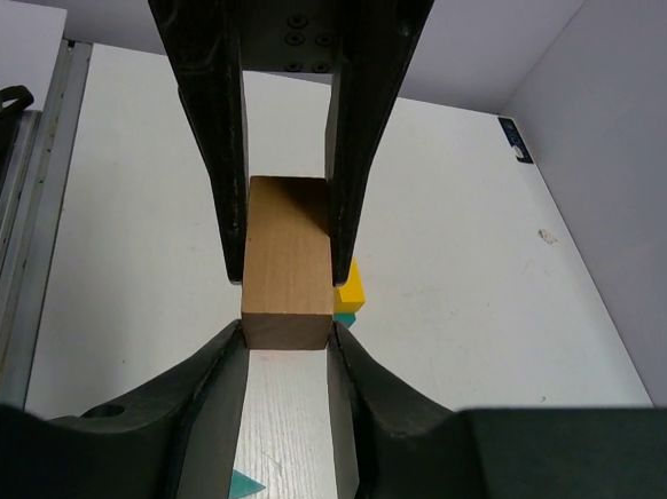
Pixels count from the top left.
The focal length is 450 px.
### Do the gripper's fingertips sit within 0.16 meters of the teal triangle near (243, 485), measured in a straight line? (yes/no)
no

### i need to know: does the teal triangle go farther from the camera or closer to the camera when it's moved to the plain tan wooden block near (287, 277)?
closer

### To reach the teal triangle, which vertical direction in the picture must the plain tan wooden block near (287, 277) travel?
down

